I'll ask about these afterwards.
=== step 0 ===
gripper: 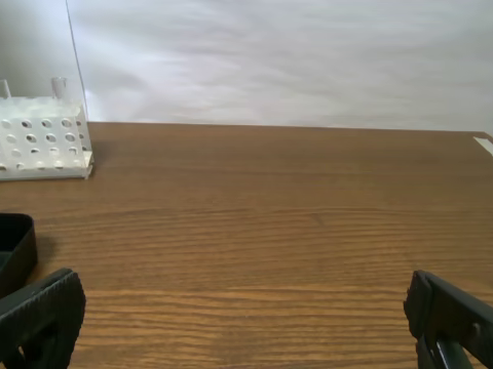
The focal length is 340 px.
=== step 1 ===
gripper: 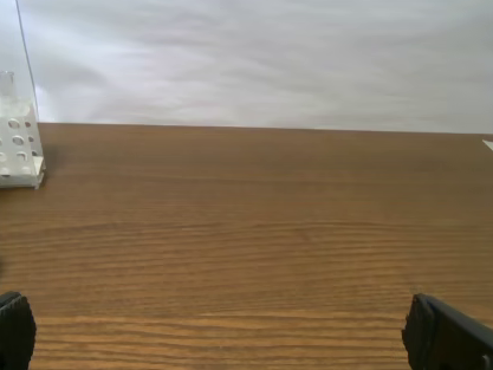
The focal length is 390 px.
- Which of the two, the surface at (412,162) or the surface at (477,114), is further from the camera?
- The surface at (477,114), I'd say.
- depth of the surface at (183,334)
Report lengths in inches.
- Roughly 11.4 inches.
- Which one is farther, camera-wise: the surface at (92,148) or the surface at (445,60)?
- The surface at (445,60) is the farther one.
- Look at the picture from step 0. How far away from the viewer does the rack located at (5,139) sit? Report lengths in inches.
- 15.8 inches from the camera.
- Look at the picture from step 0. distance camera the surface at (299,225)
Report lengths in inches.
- About 15.6 inches from the camera.
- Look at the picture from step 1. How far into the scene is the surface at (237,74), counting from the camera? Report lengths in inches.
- The camera is 23.5 inches from the surface at (237,74).
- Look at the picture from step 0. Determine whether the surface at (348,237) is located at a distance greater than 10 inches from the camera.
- yes
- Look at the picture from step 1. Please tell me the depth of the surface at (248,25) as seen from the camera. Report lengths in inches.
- Around 22.1 inches.
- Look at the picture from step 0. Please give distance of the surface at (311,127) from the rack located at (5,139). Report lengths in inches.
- Best guess: 19.1 inches.
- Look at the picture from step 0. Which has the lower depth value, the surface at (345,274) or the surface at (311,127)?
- It's the surface at (345,274).
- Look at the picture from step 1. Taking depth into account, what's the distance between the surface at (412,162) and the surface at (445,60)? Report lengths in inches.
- Best guess: 7.0 inches.
